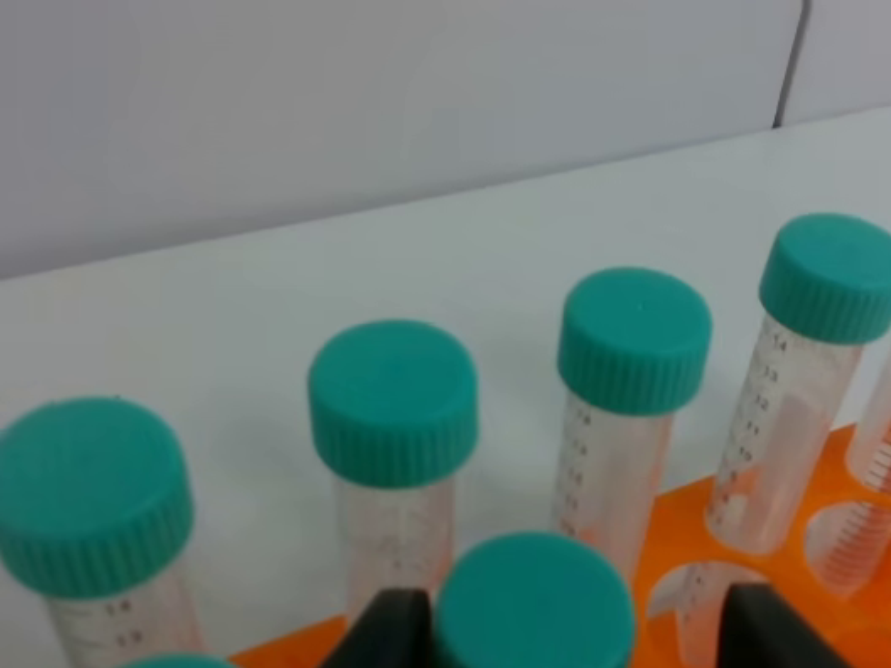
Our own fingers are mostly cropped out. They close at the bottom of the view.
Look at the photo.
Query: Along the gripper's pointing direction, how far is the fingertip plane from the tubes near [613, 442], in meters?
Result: The approach-axis offset between the TCP and the tubes near [613, 442] is 0.04 meters.
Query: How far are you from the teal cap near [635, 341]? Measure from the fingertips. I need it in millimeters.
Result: The Euclidean distance from the gripper fingertips to the teal cap near [635, 341] is 43 millimeters.
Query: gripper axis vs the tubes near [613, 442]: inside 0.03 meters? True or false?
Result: true
